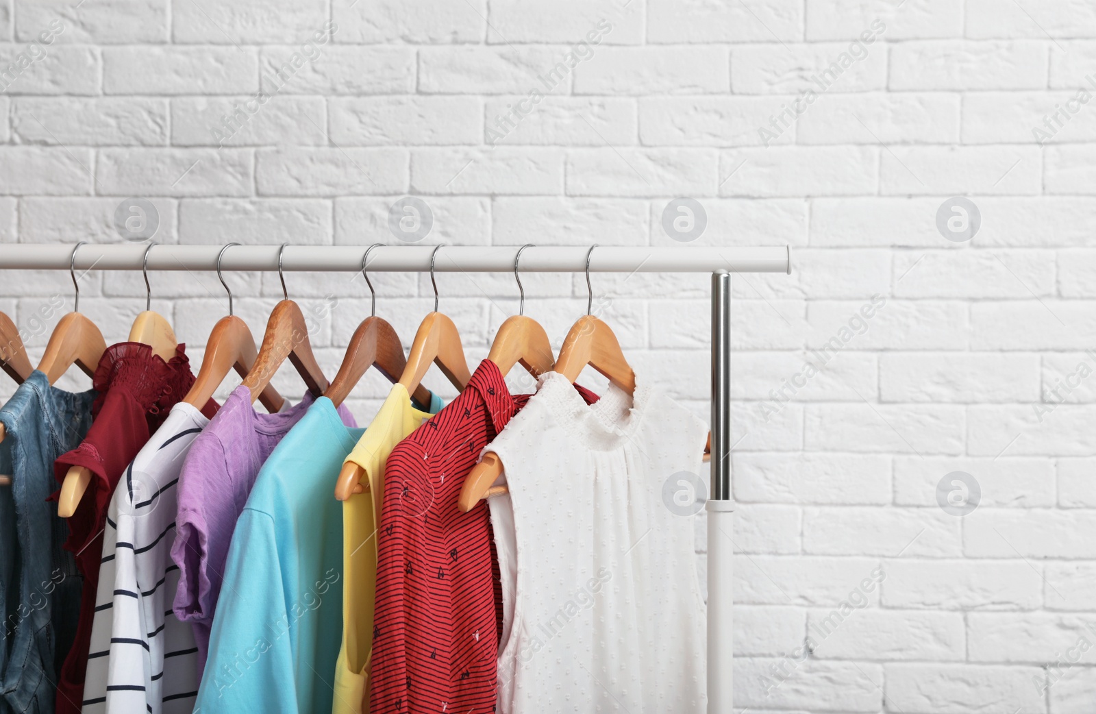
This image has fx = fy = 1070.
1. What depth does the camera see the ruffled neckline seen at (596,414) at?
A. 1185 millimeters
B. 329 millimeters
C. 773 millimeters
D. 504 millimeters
A. 1185 millimeters
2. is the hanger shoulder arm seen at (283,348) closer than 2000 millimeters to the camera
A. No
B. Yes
B. Yes
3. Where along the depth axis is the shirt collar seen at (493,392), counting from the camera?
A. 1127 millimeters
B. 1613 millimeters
A. 1127 millimeters
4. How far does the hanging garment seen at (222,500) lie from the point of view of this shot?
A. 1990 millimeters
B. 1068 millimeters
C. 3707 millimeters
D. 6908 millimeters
B. 1068 millimeters
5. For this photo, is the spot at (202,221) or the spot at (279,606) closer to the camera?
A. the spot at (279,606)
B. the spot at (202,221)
A. the spot at (279,606)
